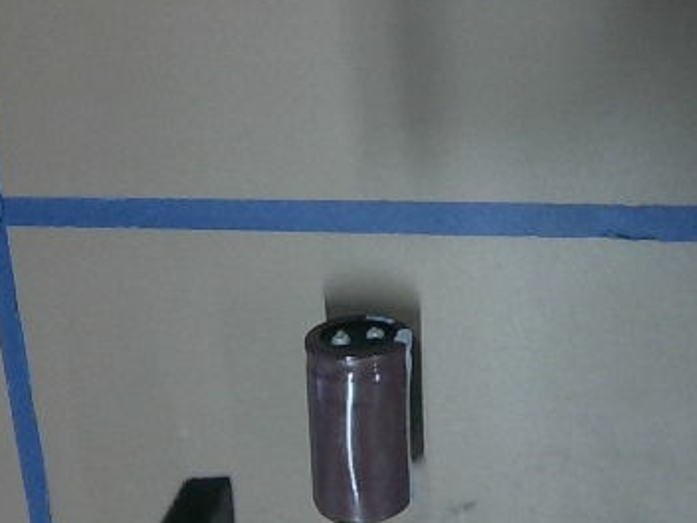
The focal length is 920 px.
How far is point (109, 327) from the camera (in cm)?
29.3
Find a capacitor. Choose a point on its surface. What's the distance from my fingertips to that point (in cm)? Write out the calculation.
Where the fingertips would meet: pixel (505, 494), depth ≈ 16.0 cm
Capacitor: pixel (357, 351), depth ≈ 24.5 cm
Ahead = object depth - fingertip depth = 24.5 - 16.0 = 8.5 cm
Right of the fingertips ≈ -3.3 cm
Down from the fingertips ≈ -0.8 cm
Straight-line distance = sqrt(ahead^2 + right^2 + down^2) = sqrt(8.5^2 + (-3.3)^2 + (-0.8)^2) = 9.2 cm
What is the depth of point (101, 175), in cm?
28.0
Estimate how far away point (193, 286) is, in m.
0.28
